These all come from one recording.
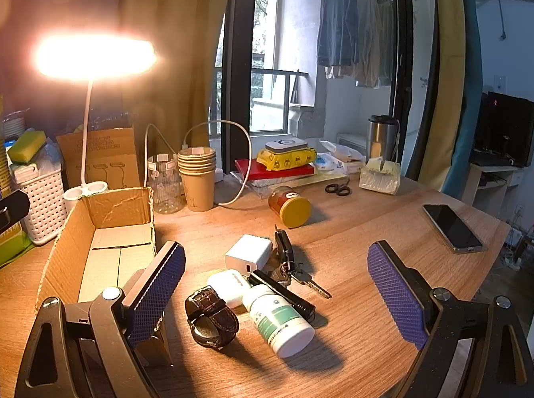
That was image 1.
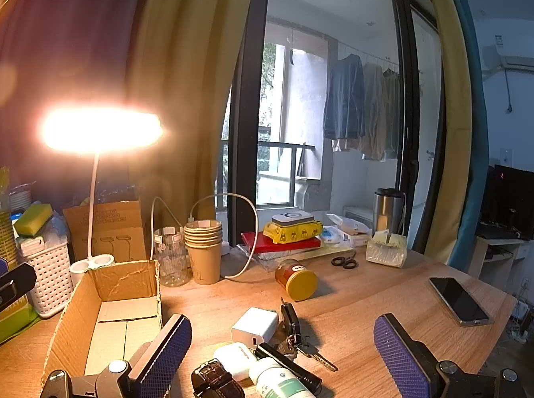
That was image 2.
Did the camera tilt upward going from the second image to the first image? no
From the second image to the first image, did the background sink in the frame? no
